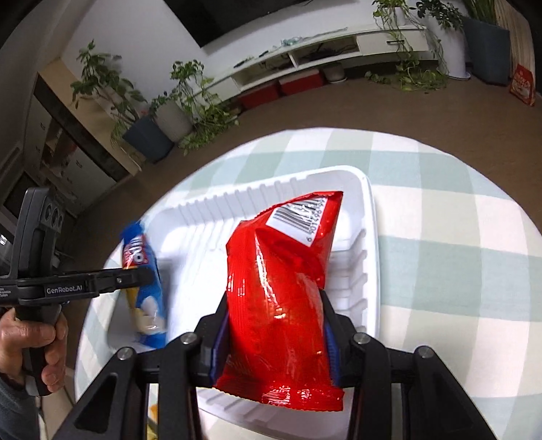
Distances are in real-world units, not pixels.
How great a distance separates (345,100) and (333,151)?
1.269m

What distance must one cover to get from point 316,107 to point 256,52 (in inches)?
31.92

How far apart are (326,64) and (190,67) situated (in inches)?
41.80

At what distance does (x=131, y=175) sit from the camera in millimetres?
2474

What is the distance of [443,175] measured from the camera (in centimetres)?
15.4

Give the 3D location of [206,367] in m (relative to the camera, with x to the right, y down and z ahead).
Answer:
(-0.023, 0.050, 0.062)

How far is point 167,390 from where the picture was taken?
0.150 feet

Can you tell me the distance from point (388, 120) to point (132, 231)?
118.4cm

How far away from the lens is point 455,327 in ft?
0.294

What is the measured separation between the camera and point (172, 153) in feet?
6.703

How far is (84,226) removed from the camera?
2.833 meters

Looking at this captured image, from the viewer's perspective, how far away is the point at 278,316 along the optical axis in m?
0.083

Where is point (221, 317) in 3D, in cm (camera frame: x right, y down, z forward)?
(-2.2, 4.2, 8.8)

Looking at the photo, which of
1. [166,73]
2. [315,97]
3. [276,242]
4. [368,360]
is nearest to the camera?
[368,360]

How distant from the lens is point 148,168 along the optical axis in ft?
7.320

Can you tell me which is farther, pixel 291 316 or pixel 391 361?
pixel 291 316

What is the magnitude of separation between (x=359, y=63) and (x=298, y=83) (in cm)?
52.4

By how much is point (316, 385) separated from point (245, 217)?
0.183 meters

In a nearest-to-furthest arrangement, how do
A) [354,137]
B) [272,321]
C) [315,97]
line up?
[272,321]
[354,137]
[315,97]

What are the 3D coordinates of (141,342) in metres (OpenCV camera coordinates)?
(-0.140, 0.126, 0.180)

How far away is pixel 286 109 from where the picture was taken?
57.35 inches

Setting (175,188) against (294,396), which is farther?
(175,188)
